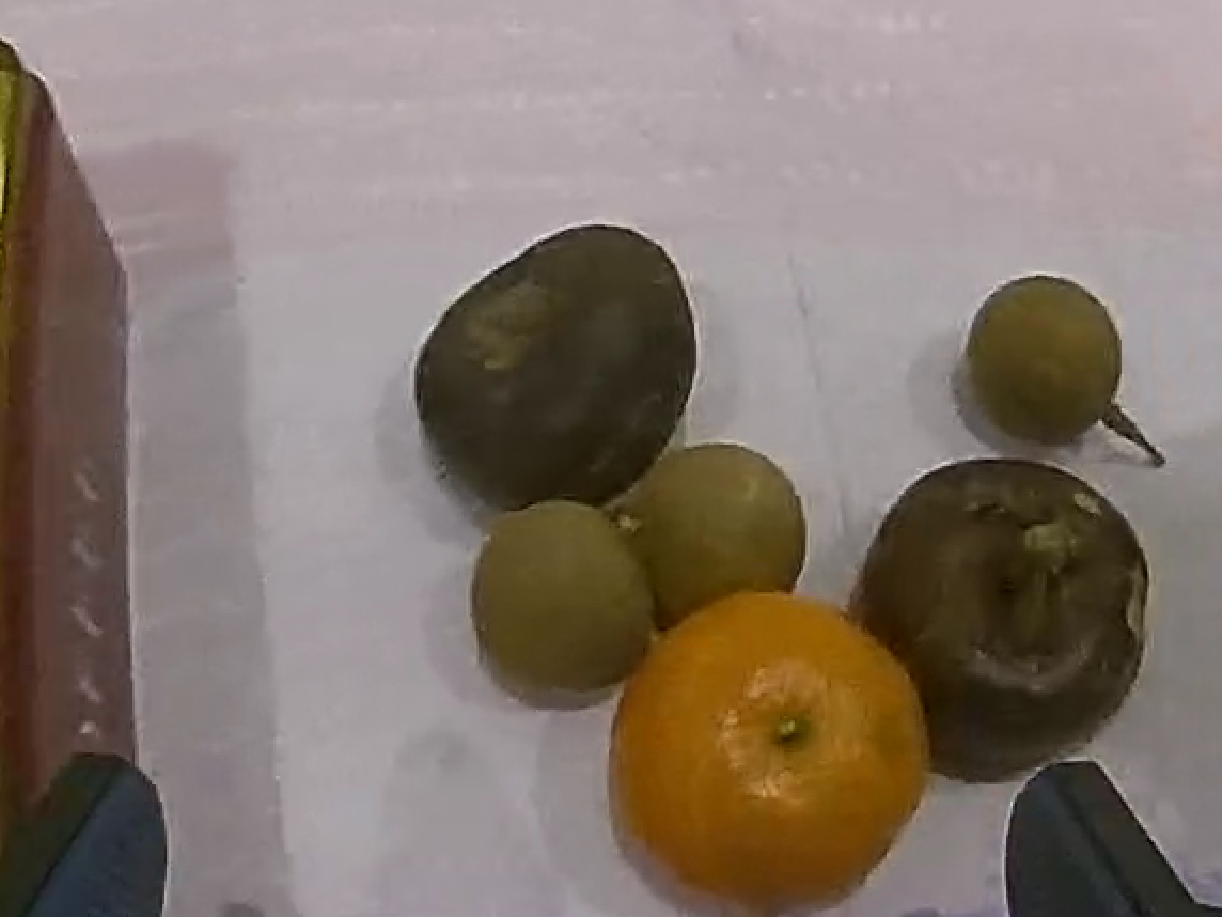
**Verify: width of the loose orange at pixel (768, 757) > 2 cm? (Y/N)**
Y

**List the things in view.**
An orange fruit, two dark fruits, three small greenish fruits, gripper fingers, a reddish box-like object

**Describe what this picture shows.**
Several round fruits, one bright orange and the others dark or greenish, lie on a pale surface between two dark gripper fingers, with a reddish box-like object at the left edge.

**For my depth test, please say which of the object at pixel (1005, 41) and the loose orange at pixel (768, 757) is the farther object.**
object at pixel (1005, 41)

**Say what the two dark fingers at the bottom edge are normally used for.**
They are used for gripping and picking up objects.

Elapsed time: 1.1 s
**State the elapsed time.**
1.1 s

